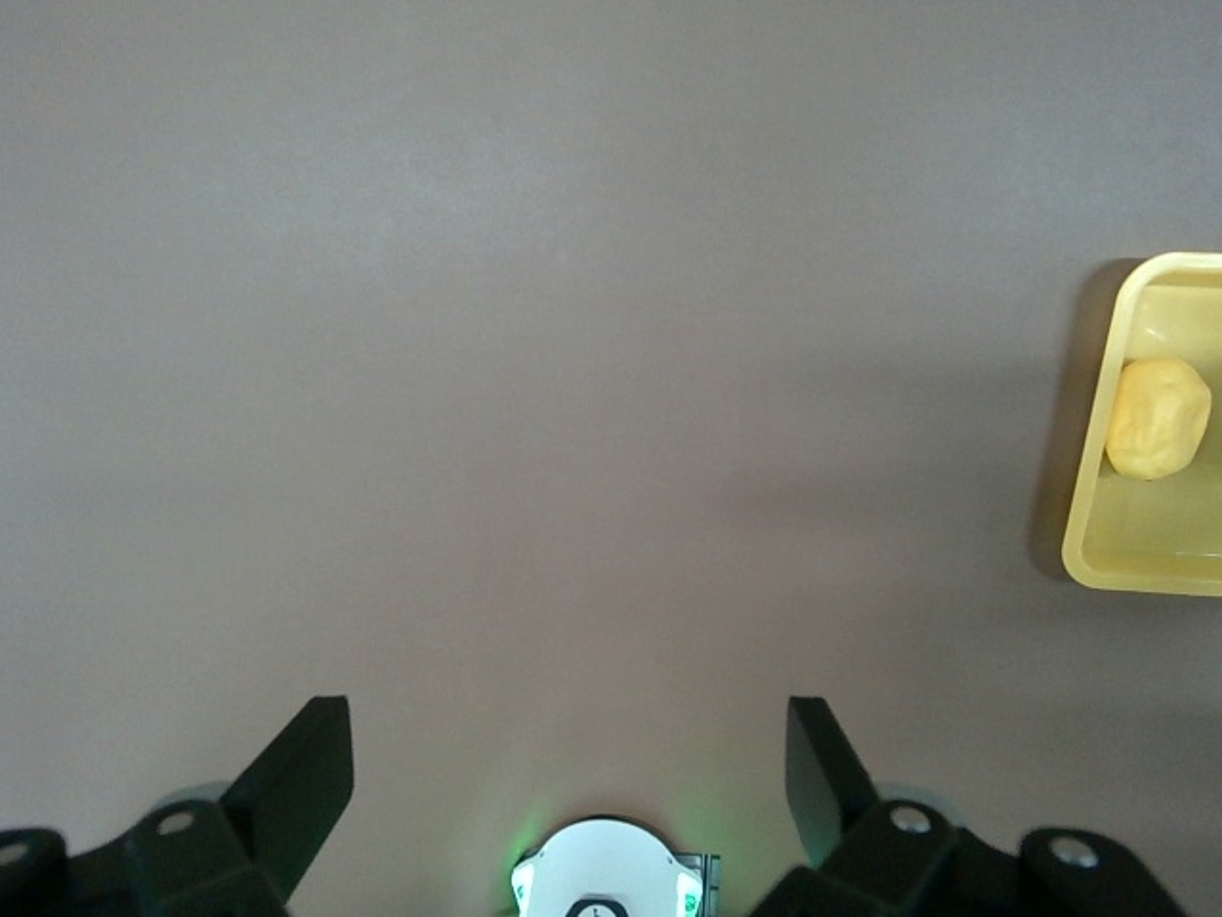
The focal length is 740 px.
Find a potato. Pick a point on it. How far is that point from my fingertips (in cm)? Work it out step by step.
Where the fingertips would meet: at (570, 746), depth ≈ 16.4 cm
Potato: at (1159, 415), depth ≈ 54.0 cm
Forward = object depth - fingertip depth = 54.0 - 16.4 = 37.6 cm
Right of the fingertips ≈ 41.0 cm
Down from the fingertips ≈ -10.0 cm
Total distance = √(forward² + right² + down²) = √(37.6² + 41.0² + (-10.0)²) = 56.5 cm
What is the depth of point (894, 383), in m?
0.589
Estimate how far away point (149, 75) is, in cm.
57.4
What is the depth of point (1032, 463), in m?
0.597
